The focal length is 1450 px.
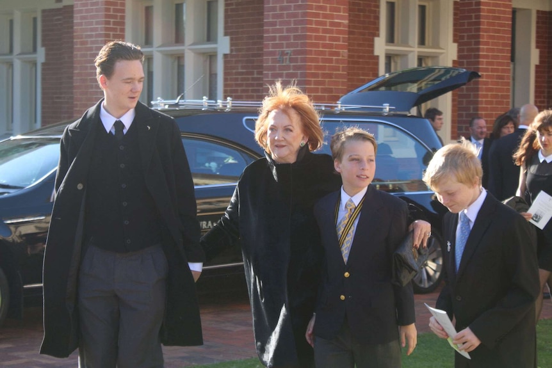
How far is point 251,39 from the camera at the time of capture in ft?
66.7

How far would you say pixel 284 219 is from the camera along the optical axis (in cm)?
663

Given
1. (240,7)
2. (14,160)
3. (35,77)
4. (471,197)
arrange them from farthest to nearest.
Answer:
(35,77), (240,7), (14,160), (471,197)

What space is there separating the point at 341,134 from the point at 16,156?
592 cm

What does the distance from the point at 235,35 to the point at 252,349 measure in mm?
10765

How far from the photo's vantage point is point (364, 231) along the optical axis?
20.6 ft

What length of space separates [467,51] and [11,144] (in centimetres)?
904

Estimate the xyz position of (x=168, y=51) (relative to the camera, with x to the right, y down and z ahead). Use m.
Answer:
(-1.59, -1.97, 21.50)

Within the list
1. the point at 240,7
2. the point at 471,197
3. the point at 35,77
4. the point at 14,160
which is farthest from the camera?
the point at 35,77

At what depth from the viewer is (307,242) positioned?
6610 mm

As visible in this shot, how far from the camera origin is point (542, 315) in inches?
502

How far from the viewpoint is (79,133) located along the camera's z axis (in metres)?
6.67

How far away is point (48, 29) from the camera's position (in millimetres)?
25723

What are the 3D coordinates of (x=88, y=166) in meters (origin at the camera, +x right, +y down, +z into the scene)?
(-0.85, -0.08, 6.56)

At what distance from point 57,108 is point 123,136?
61.8 ft

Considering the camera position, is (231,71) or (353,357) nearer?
(353,357)

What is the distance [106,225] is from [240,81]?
14.2 m

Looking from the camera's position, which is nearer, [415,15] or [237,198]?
[237,198]

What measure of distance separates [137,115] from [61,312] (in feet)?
3.19

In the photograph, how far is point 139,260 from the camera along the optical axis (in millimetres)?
6565

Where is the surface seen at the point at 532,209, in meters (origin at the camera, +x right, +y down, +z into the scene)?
(1.66, 0.17, 9.35)

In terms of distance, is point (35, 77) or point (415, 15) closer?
point (415, 15)

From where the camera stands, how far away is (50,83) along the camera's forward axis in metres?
25.5
